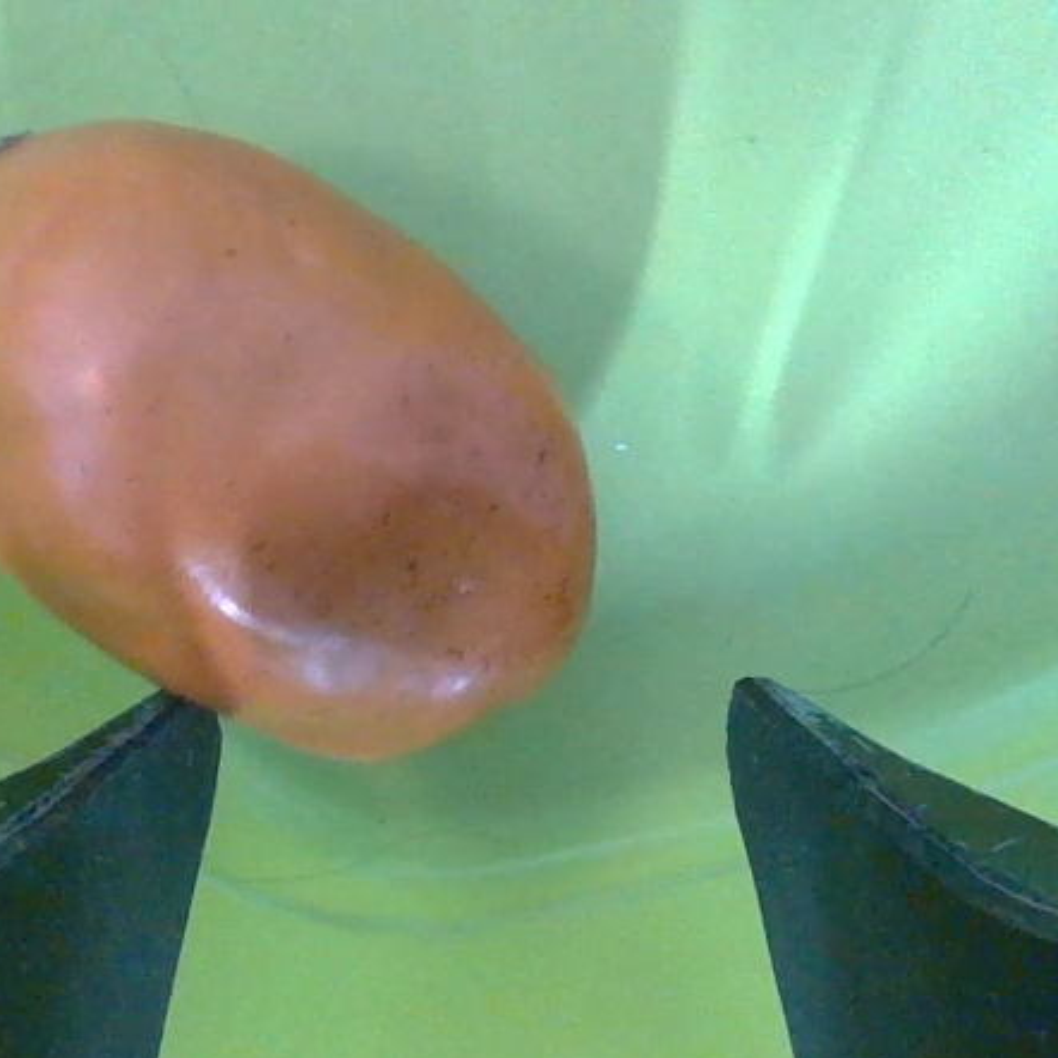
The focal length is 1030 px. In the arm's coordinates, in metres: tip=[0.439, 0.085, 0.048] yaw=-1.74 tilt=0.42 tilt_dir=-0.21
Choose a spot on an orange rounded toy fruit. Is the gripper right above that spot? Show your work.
Orange rounded toy fruit: at (245, 436)
Going straight down, the gripper lands at: (469, 611)
Error right in the image ≈ -0.024 m
Error up in the image ≈ 0.049 m
Image right, in the arm's axes = (cos(yaw), sin(yaw)) = (cos(-1.74), sin(-1.74)) = (-0.168, -0.986)
Image up, in the arm's axes = (-sin(yaw), cos(yaw)) = (0.986, -0.168)
Move = error right × image right + error up × image up = -0.024 × (-0.168, -0.986) + 0.049 × (0.986, -0.168) = (0.052, 0.015) m
Target = tip + move = (0.439, 0.085) + (0.052, 0.015) = (0.491, 0.100) m
Distance to move = √(0.052² + 0.015²) = 0.054 m
Lined up (within 0.02 m)? 0.054 ≥ 0.02, so no
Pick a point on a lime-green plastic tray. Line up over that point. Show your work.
Lime-green plastic tray: at (984, 286)
Going straight down, the gripper lands at: (469, 611)
Error right in the image ≈ 0.075 m
Error up in the image ≈ 0.053 m
Image right, in the arm's axes = (cos(yaw), sin(yaw)) = (cos(-1.74), sin(-1.74)) = (-0.168, -0.986)
Image up, in the arm's axes = (-sin(yaw), cos(yaw)) = (0.986, -0.168)
Move = error right × image right + error up × image up = 0.075 × (-0.168, -0.986) + 0.053 × (0.986, -0.168) = (0.040, -0.083) m
Target = tip + move = (0.439, 0.085) + (0.040, -0.083) = (0.479, 0.002) m
Distance to move = √(0.040² + (-0.083)²) = 0.092 m
Lined up before the move (within 0.02 m)? 0.092 ≥ 0.02, so no
